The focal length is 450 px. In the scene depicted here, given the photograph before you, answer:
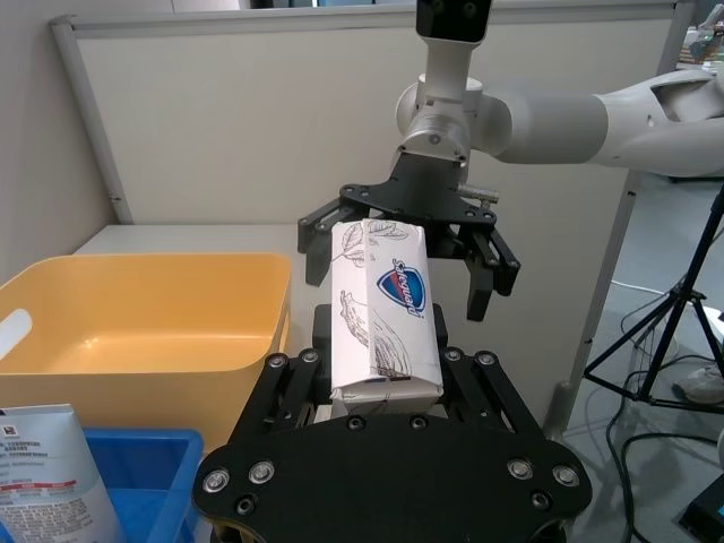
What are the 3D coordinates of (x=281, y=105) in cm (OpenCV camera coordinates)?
(-12.5, -26.0, 69.1)

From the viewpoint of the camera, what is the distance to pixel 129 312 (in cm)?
49.8

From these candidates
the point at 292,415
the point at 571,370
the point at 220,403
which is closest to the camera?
the point at 292,415

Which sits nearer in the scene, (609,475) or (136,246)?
(136,246)

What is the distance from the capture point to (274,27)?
0.62m

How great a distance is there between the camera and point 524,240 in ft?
2.74

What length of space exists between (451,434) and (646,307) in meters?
1.99

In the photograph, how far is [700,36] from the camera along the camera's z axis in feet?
9.69

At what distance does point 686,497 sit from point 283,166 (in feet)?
4.07

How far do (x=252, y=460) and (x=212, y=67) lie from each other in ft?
2.25

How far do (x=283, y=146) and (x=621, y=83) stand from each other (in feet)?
1.78

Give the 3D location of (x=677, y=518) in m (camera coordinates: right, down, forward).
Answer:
(0.752, 0.587, 1.051)

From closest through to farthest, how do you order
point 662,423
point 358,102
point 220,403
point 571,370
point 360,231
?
point 360,231 → point 220,403 → point 358,102 → point 571,370 → point 662,423

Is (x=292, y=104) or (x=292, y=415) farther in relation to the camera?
(x=292, y=104)

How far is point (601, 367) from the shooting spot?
1.44m

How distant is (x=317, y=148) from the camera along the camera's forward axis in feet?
2.38

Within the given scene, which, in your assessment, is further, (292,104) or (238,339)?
(292,104)

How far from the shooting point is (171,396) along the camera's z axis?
336 mm

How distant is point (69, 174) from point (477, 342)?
32.17 inches

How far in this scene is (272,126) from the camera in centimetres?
70.8

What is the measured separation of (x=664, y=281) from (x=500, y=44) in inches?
68.05

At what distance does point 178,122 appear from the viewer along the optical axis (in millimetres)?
709

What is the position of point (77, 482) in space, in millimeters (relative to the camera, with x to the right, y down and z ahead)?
(-161, 119, 250)
